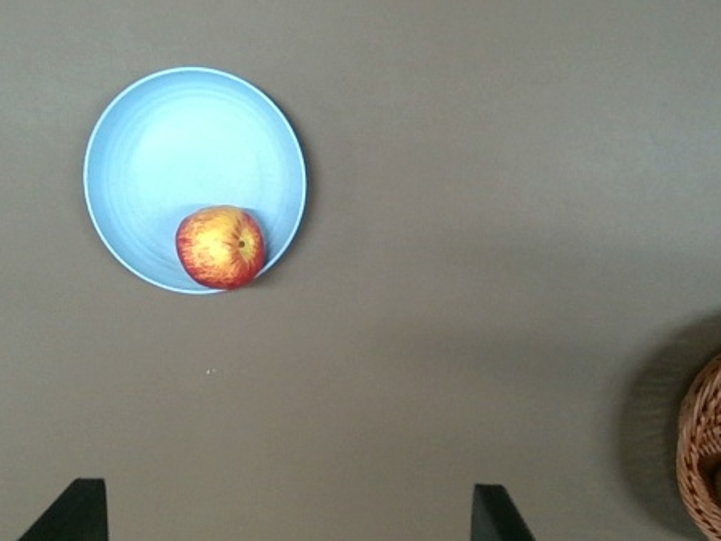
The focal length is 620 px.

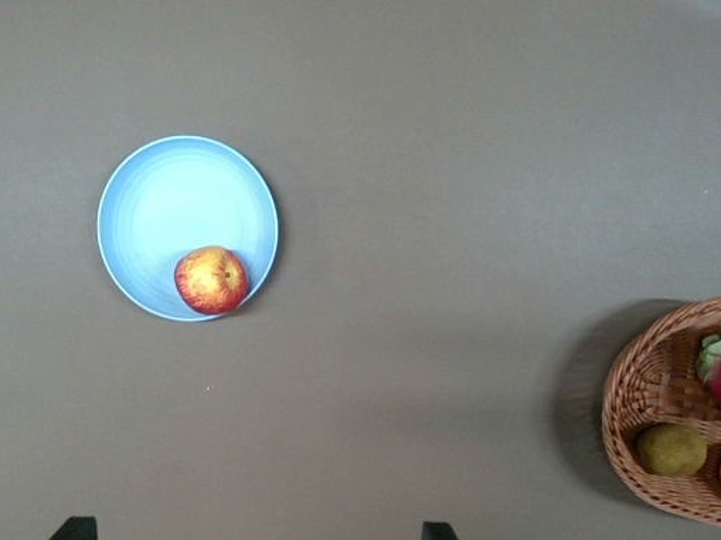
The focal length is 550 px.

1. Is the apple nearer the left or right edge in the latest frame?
Left.
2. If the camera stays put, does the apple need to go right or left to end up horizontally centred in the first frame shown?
Right.
